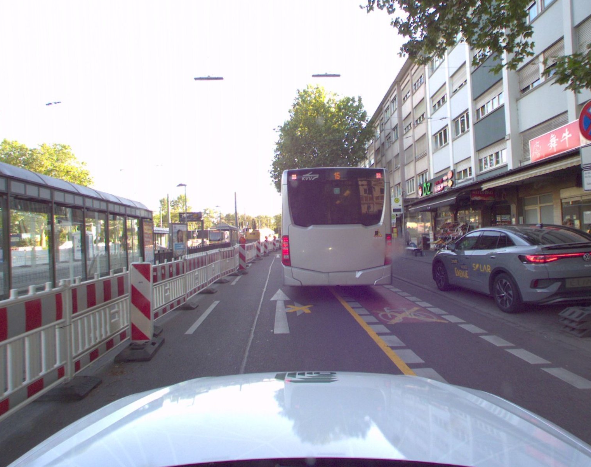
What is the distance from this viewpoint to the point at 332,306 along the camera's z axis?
811 centimetres

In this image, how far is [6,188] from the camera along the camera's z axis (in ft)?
22.1

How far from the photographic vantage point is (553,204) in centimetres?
1510

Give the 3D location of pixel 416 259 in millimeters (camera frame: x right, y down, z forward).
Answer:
(6176, 1284, 19196)

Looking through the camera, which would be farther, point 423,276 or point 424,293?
point 423,276

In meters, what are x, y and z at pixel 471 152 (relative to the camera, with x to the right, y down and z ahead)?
(9.84, -4.47, 20.81)

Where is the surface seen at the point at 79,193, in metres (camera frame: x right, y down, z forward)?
(-5.28, -0.96, 9.29)

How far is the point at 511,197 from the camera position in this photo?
17523 mm

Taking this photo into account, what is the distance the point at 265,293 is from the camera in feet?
32.1

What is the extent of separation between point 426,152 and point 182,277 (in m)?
25.7

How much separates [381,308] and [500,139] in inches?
571

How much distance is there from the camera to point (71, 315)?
152 inches

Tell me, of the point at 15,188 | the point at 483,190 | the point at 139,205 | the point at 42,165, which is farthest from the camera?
the point at 42,165

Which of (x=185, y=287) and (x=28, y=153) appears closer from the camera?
(x=185, y=287)

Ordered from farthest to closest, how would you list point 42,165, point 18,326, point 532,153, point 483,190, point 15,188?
point 42,165 → point 483,190 → point 532,153 → point 15,188 → point 18,326

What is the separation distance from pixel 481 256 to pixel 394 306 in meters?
2.03

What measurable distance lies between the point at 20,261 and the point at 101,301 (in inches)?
922

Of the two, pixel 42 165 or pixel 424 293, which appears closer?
pixel 424 293

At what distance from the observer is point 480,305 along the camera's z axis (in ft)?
24.9

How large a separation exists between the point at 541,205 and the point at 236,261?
42.6ft

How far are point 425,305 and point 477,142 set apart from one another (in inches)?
615

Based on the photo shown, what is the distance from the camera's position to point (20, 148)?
57.0 m

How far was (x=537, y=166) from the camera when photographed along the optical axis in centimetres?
1234
